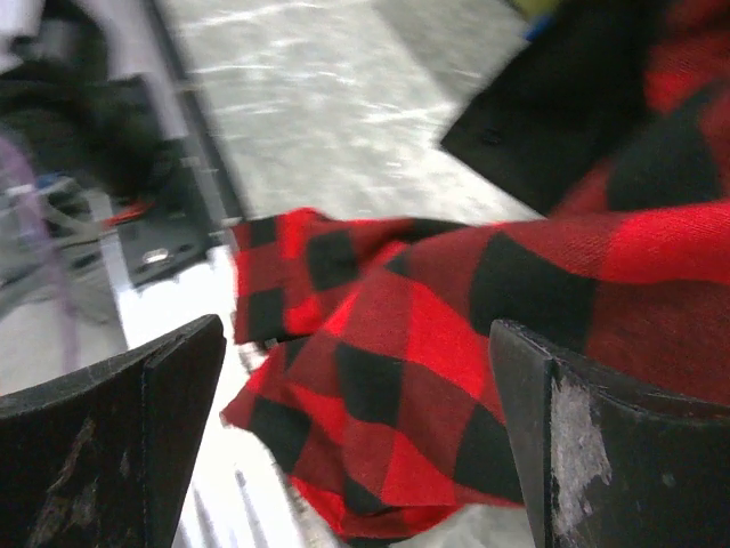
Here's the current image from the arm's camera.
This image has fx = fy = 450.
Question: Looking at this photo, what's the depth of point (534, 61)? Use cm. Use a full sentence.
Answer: The distance between the lens and point (534, 61) is 29.6 cm.

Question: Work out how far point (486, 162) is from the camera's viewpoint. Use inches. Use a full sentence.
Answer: The range from the camera to point (486, 162) is 13.4 in.

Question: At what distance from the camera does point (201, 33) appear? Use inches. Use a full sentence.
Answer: The estimated depth of point (201, 33) from the camera is 17.1 in.

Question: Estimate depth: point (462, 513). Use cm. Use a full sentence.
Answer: Point (462, 513) has a depth from the camera of 27.0 cm.

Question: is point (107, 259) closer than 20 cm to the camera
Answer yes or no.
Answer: No

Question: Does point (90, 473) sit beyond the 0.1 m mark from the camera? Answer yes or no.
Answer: No

